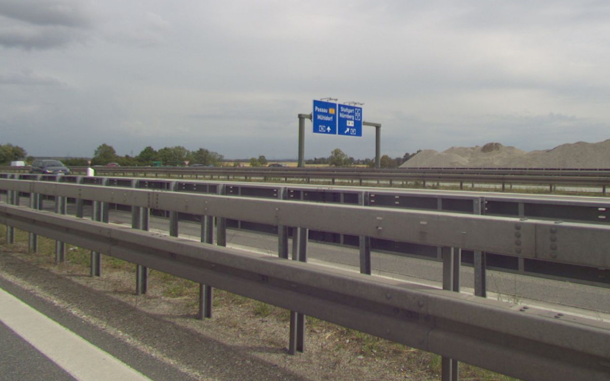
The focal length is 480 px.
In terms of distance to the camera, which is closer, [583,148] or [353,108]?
[353,108]

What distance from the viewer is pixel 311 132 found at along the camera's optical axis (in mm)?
57238

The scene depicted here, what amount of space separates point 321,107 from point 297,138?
209 inches

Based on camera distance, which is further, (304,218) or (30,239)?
(304,218)

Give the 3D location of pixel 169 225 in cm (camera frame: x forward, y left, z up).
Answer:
(1154, 312, -78)

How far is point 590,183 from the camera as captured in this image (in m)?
17.6

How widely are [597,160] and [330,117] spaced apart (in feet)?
142

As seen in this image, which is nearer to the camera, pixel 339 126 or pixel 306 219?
pixel 306 219

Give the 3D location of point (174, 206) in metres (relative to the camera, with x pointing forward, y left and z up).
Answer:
(16.48, 4.30, -0.49)

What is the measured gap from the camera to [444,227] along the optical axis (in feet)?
33.0

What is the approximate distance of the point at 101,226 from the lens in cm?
1145

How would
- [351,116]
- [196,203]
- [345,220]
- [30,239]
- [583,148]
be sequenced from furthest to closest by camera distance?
[583,148] > [351,116] > [196,203] > [345,220] > [30,239]

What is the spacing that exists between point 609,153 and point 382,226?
7511 cm

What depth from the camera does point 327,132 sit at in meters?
59.2

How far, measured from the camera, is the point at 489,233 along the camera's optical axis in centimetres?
934

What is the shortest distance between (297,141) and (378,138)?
15890 millimetres

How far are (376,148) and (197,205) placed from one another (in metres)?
53.3

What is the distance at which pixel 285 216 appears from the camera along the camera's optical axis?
500 inches

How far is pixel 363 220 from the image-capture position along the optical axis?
11448 millimetres

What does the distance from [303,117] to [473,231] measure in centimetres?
4792

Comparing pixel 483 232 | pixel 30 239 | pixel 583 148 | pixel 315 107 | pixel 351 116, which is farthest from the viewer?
pixel 583 148

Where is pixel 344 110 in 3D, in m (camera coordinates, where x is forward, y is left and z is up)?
(61.37, -5.23, 10.07)

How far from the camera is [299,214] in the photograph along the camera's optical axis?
43.5 feet
